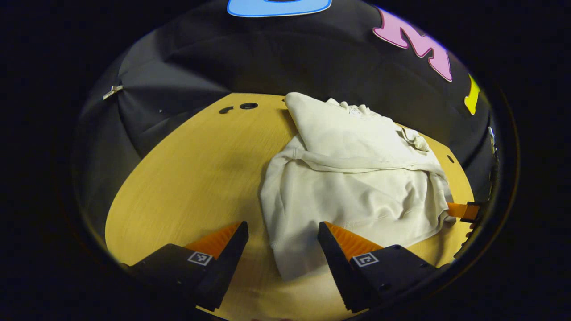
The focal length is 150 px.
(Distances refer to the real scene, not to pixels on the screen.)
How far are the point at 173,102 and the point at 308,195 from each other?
59.5 cm

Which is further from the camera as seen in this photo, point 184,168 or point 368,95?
point 368,95

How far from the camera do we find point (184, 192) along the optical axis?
170 millimetres

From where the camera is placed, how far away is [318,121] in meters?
0.28

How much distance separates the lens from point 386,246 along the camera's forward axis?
0.11 metres

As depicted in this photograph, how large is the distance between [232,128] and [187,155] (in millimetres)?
121

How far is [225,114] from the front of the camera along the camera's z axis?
0.35 meters

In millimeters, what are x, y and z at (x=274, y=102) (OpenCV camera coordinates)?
(-33, -220, 408)

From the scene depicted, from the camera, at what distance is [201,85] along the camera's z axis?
0.38 meters

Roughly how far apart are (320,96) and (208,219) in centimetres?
45.8

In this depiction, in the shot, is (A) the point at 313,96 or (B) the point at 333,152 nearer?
(B) the point at 333,152

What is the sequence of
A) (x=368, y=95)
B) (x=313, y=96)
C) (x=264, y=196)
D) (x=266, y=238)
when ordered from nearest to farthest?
1. (x=266, y=238)
2. (x=264, y=196)
3. (x=368, y=95)
4. (x=313, y=96)

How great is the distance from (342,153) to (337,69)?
27.8 centimetres

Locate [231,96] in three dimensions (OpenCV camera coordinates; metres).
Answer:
(-0.198, -0.286, 0.453)

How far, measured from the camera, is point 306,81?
0.36 metres

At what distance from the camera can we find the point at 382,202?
0.16 meters

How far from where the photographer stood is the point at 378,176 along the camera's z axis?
205 mm
